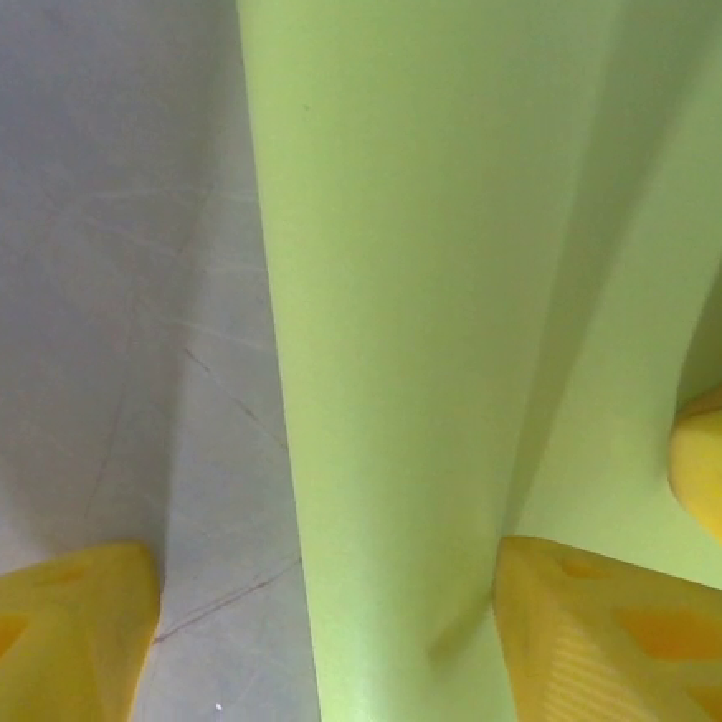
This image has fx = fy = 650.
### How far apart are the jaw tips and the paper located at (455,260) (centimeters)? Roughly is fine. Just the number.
5

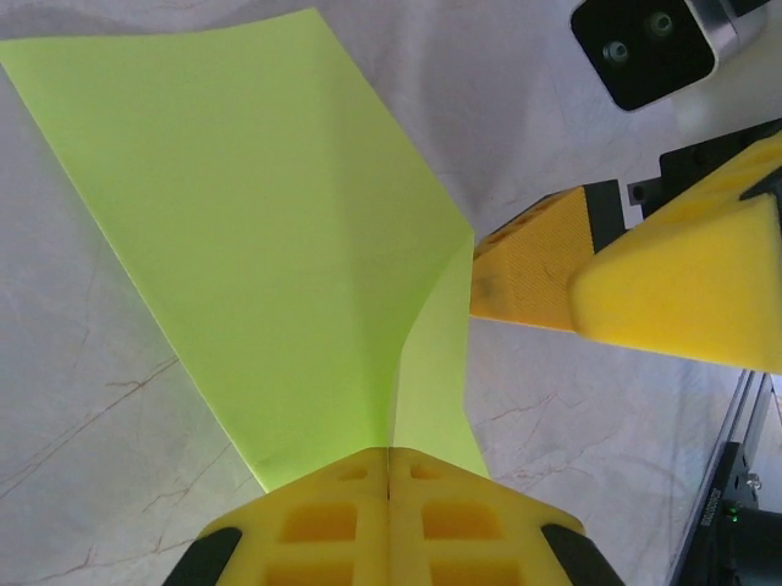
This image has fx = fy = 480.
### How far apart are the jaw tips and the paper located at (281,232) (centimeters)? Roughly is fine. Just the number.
8

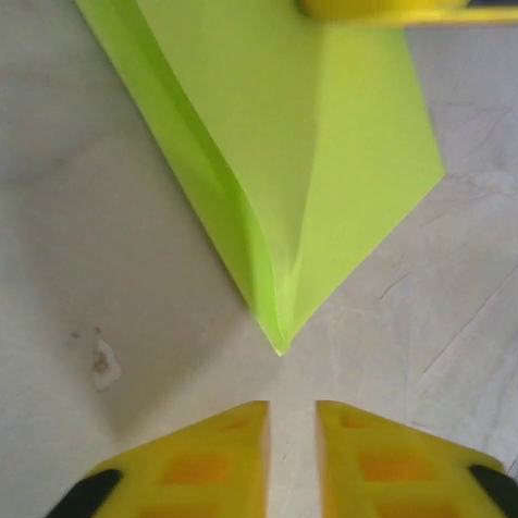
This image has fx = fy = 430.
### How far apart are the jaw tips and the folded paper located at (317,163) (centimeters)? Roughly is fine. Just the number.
7

